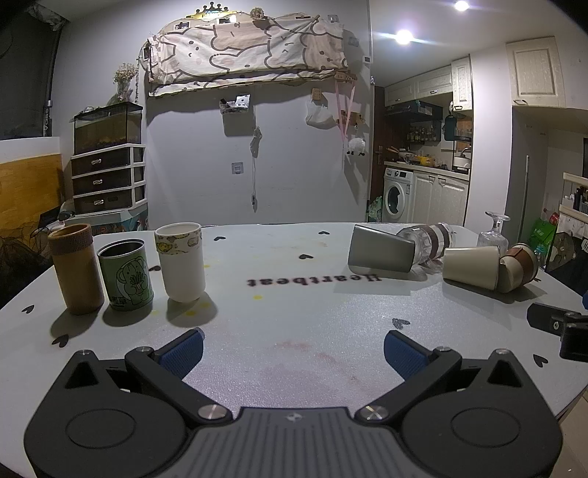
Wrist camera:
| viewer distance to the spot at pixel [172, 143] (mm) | 1074 |
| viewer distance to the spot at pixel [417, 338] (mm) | 281 |
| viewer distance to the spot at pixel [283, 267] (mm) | 463 |
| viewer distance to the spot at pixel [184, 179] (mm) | 1155 |
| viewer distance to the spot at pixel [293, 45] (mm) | 933 |
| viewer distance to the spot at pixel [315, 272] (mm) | 443 |
